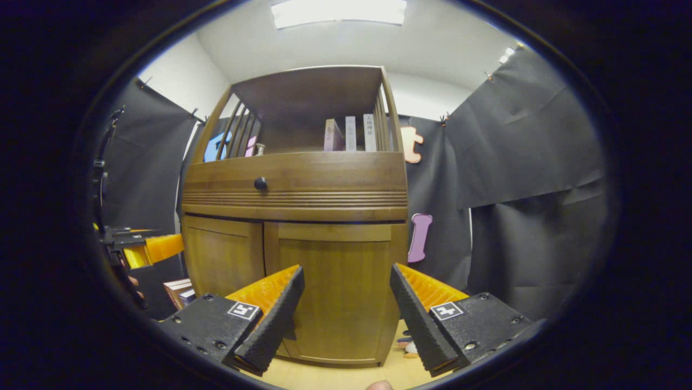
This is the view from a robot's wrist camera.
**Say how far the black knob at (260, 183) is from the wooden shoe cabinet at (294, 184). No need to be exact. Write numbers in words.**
seventy-one millimetres

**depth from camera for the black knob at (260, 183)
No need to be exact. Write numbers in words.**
three hundred nine millimetres

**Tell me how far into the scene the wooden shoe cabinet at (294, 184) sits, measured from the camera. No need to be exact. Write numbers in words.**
three hundred eighteen millimetres

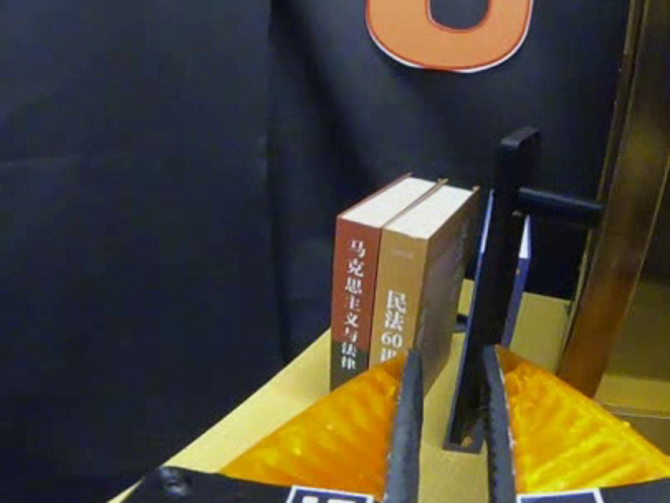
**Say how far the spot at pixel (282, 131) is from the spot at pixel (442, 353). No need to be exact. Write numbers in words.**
five hundred one millimetres

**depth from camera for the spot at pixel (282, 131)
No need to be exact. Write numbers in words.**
eight hundred sixty-three millimetres

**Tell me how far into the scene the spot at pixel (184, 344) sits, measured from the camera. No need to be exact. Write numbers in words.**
eight hundred thirty-eight millimetres

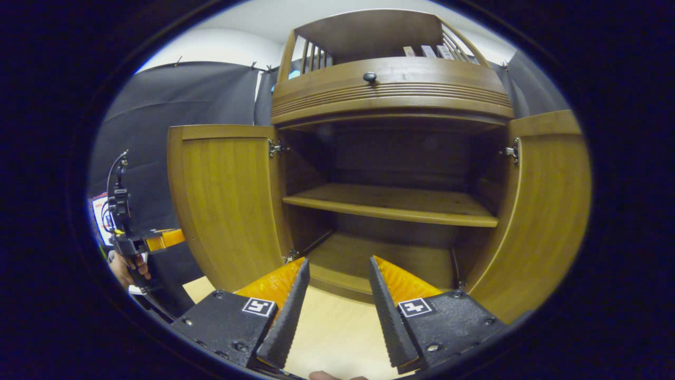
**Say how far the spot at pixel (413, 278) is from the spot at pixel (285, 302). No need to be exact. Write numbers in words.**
eighty millimetres

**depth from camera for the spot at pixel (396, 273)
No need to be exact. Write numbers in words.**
one hundred millimetres

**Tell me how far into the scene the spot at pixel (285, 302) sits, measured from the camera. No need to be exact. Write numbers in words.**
sixty-seven millimetres

